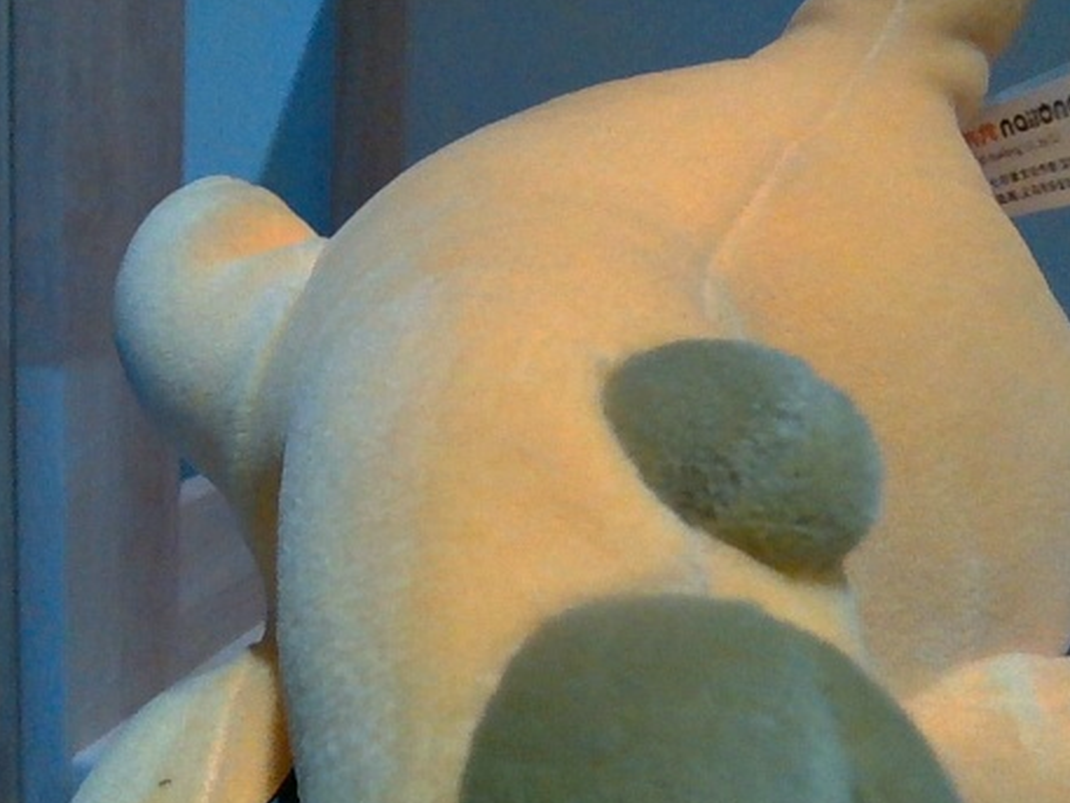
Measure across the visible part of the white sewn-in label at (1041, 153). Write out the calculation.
True size ≈ 2.1 cm
Edge pixels: (1029, 92), (1052, 207)
Size in pixels = √((1052 − 1029)² + (207 − 92)²) = 117 px
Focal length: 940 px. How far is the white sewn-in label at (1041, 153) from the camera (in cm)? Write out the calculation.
Distance from the camera = focal length × true size / size in pixels = 940 × 2.1 / 117 = 16.9 cm
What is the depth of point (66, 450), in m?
0.292
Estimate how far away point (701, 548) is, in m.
0.065
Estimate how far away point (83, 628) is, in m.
0.304
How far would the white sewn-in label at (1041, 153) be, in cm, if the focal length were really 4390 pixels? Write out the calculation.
Distance from the camera = focal length × true size / size in pixels = 4390 × 2.1 / 117 = 78.8 cm
